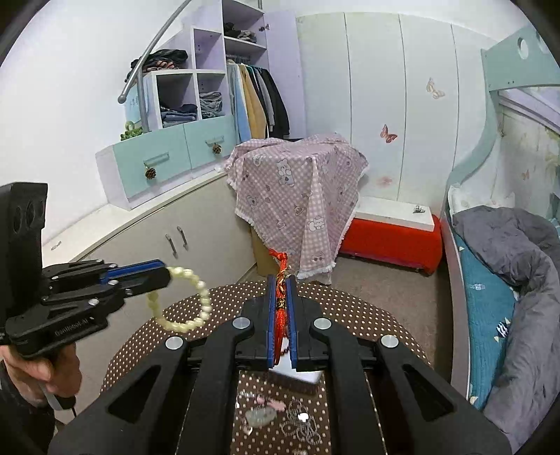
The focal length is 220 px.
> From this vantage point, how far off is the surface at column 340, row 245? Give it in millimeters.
roughly 1379 mm
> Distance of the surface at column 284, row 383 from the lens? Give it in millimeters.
roughly 232 mm
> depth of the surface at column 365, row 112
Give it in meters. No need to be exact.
roughly 1.26 m
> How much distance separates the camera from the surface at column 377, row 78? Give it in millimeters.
roughly 1087 mm
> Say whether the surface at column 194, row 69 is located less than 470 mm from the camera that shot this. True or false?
false
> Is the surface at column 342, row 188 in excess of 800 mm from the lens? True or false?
true
